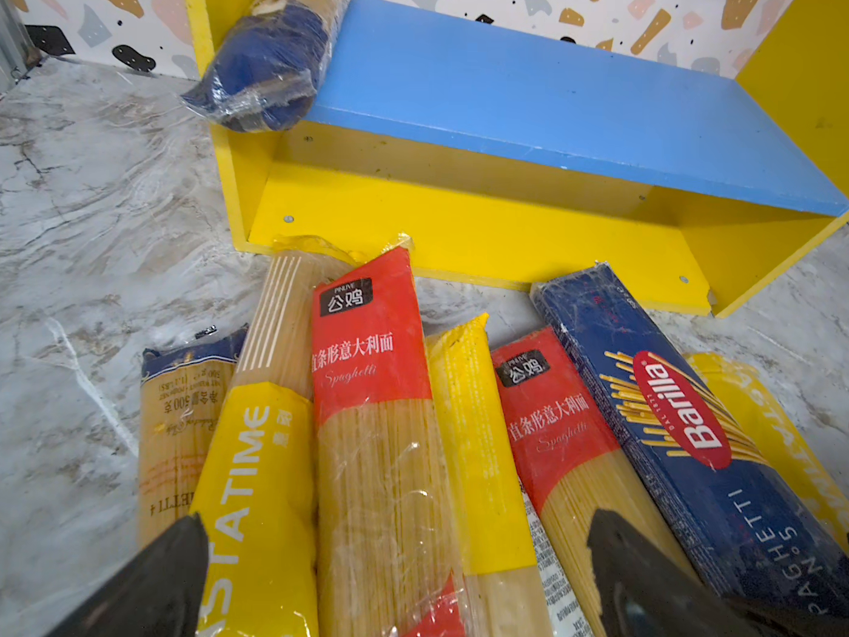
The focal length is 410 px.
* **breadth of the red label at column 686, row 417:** 1.3in.
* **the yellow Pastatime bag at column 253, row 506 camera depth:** 8.4in.
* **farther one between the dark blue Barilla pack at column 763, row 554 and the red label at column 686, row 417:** The red label.
